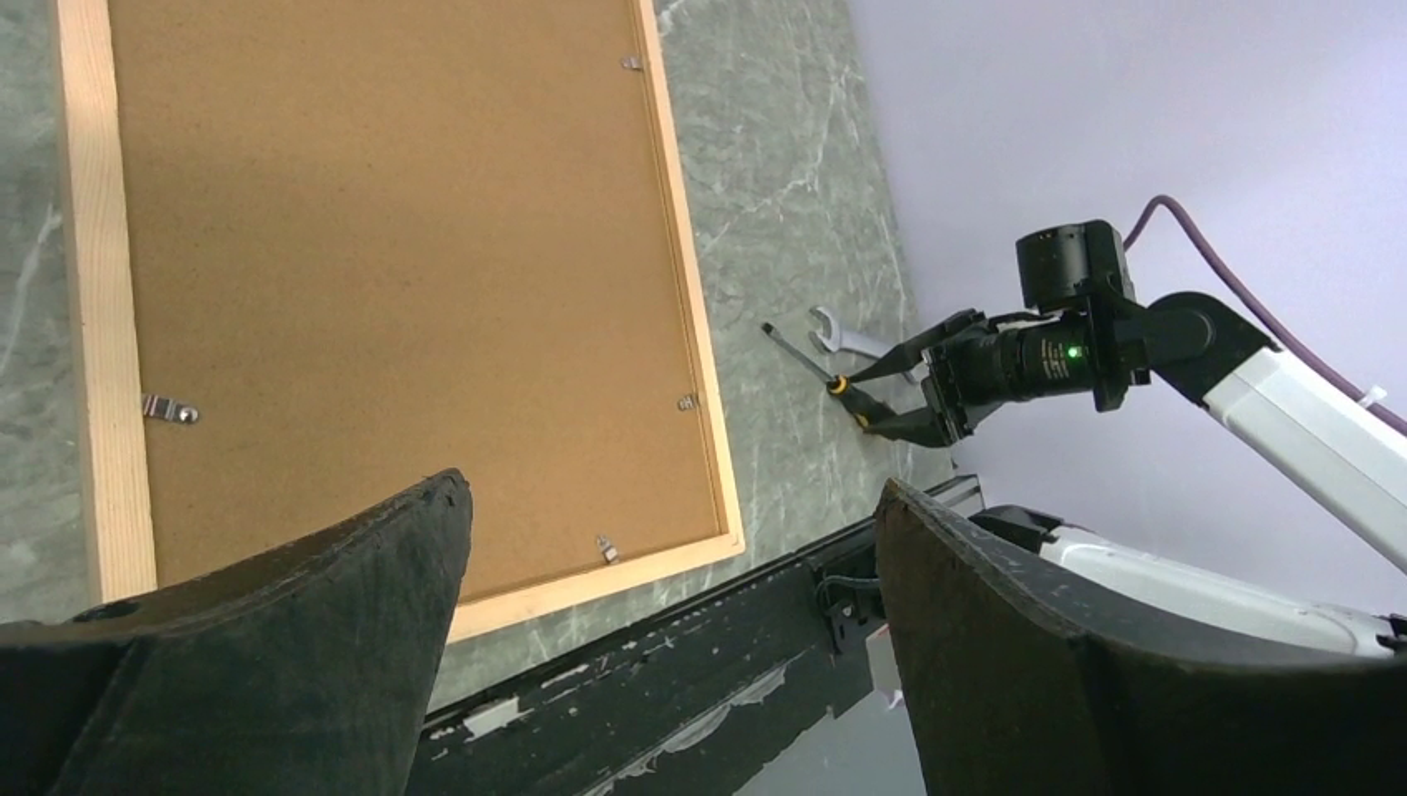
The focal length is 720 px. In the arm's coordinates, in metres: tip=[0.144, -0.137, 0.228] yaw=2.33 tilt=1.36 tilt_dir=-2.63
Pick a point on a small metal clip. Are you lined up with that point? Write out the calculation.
Small metal clip: pixel (168, 410)
Going straight down, the gripper lands at: (273, 567)
Error right in the picture ≈ -0.048 m
Error up in the picture ≈ 0.052 m
Picture right, in the arm's axes = (cos(yaw), sin(yaw)) = (cos(2.33), sin(2.33)) = (-0.688, 0.725)
Picture up, in the arm's axes = (-sin(yaw), cos(yaw)) = (-0.725, -0.688)
Move = error right · picture right + error up · picture up = -0.048 · (-0.688, 0.725) + 0.052 · (-0.725, -0.688) = (-0.005, -0.071) m
Goal = tip + move = (0.144, -0.137) + (-0.005, -0.071) = (0.139, -0.208) m
Distance to move = √((-0.005)² + (-0.071)²) = 0.071 m
Lined up (within 0.02 m)? 0.071 ≥ 0.02, so no
